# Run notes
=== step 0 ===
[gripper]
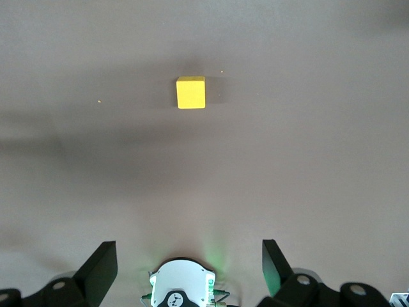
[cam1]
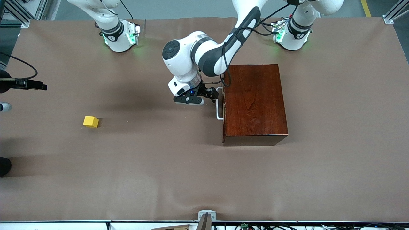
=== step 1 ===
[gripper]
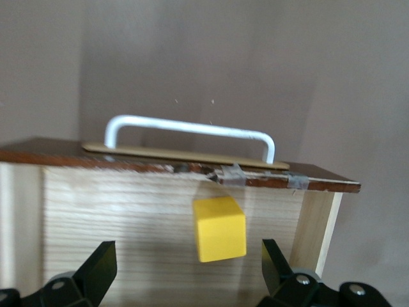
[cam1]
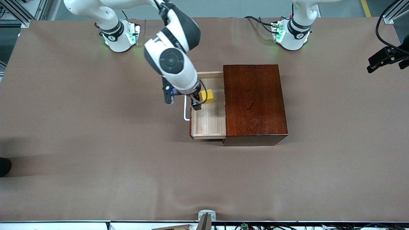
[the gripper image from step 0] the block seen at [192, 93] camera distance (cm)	44
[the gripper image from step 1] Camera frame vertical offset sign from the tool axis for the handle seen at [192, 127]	up
